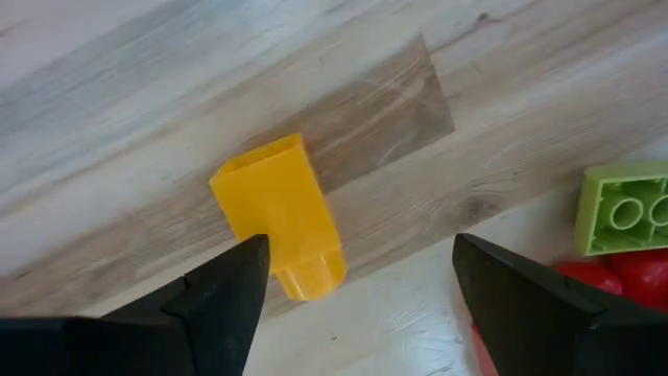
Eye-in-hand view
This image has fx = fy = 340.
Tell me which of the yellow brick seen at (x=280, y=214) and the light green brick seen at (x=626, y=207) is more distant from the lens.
The light green brick.

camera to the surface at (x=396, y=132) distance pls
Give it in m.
0.14 m.

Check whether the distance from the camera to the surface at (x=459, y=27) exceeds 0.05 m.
Yes.

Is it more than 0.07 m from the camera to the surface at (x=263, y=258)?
Yes.

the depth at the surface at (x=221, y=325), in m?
0.07 m.

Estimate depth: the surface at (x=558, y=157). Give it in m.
0.15 m.

